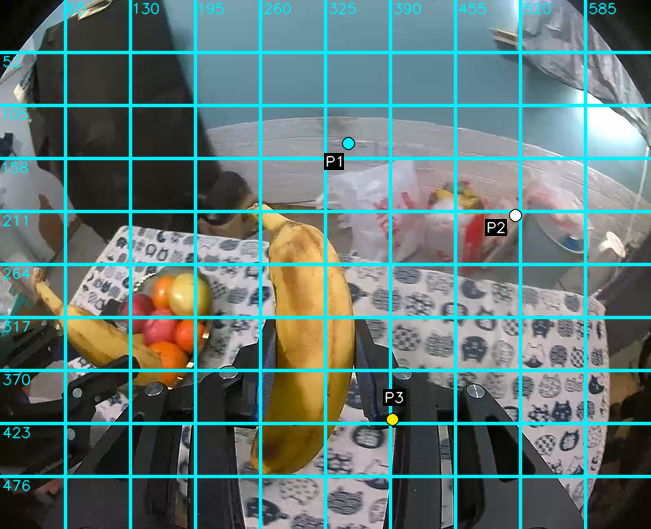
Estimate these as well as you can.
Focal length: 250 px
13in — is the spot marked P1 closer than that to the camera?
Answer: no
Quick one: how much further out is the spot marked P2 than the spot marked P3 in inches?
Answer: 19.5
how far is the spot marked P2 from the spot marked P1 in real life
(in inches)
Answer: 22.5
